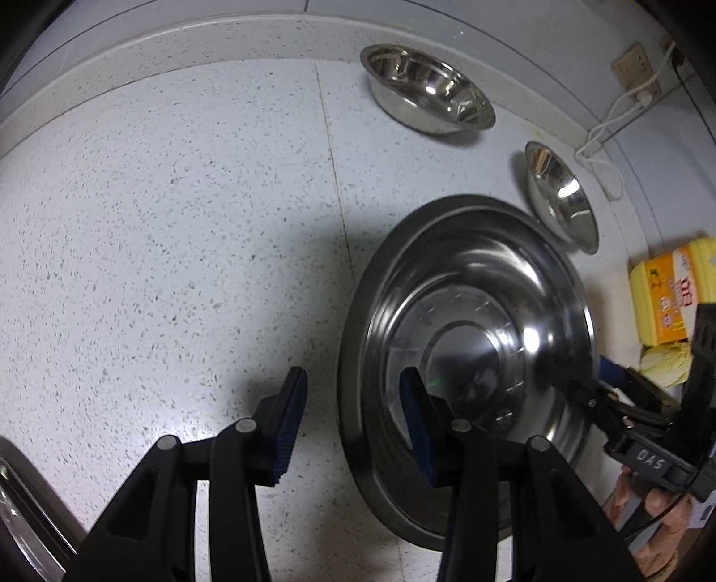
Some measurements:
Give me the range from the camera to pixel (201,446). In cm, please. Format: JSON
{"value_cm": 6.9}

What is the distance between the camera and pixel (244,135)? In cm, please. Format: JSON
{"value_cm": 15.7}

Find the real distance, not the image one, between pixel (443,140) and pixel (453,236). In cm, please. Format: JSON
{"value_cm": 13.6}

